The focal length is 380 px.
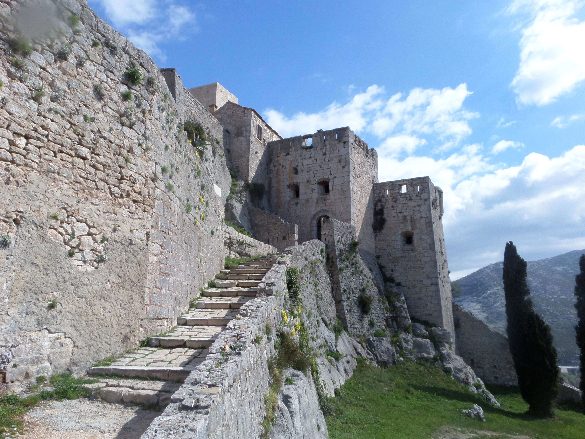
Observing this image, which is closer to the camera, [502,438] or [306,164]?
[502,438]

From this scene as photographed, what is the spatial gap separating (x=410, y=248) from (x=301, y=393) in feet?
57.2

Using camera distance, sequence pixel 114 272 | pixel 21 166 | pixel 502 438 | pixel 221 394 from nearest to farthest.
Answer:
1. pixel 221 394
2. pixel 21 166
3. pixel 114 272
4. pixel 502 438

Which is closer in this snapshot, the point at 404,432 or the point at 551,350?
the point at 404,432

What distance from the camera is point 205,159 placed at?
62.2ft

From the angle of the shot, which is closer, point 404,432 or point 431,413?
point 404,432

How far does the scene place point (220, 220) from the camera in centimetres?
1293

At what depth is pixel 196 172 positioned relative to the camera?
411 inches

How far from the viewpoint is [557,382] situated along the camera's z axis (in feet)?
58.2

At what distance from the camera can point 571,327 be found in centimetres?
5003

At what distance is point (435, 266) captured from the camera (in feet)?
72.6

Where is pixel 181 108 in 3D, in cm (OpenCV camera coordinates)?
(-375, -375, 1282)

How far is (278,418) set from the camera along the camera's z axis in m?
5.98

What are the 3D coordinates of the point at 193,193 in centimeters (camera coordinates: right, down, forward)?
(-261, -68, 1001)

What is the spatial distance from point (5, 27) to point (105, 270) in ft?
11.9

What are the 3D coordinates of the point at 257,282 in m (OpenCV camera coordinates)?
(-0.92, 1.67, 10.09)

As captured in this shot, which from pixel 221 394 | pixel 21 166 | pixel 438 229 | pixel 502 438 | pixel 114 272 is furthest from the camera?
pixel 438 229

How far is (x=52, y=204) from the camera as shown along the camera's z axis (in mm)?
5379

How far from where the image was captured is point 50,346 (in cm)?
507

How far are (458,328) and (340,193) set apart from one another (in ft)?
37.1

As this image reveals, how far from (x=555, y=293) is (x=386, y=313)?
187 feet

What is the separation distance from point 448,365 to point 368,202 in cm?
1026

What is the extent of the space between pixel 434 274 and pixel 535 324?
5.40 metres
